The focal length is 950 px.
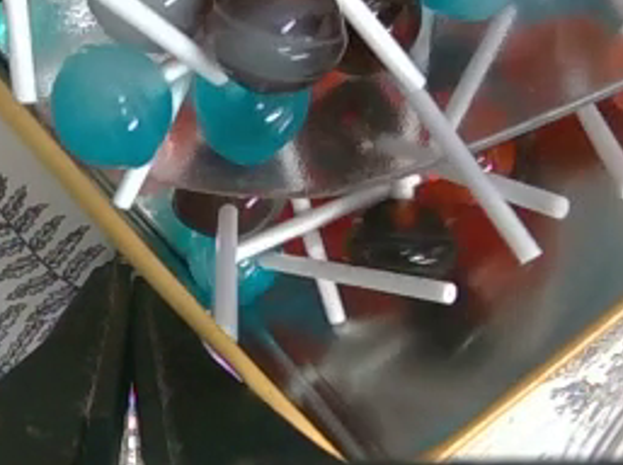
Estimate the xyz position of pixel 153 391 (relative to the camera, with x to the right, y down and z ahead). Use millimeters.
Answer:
(-16, 16, 95)

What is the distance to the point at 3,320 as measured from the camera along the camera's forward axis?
142 mm

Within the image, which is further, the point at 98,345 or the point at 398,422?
the point at 398,422

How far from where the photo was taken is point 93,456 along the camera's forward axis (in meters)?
0.079

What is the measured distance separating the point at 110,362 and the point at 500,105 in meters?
0.061

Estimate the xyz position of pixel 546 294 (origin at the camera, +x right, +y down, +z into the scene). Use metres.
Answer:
(0.030, 0.008, 0.131)

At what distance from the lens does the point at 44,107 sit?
102 millimetres

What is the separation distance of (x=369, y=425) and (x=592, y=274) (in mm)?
35

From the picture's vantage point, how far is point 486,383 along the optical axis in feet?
0.423

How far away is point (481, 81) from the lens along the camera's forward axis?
129mm

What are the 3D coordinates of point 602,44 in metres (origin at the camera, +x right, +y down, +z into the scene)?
(0.037, -0.025, 0.131)

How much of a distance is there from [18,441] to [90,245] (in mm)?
66

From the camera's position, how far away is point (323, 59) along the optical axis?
101 millimetres

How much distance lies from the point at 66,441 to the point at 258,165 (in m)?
0.045

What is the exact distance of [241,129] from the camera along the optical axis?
108mm

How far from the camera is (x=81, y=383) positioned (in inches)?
3.75

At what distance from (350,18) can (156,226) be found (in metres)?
0.040

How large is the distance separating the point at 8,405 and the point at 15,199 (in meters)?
0.051

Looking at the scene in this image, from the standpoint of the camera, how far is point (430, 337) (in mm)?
132
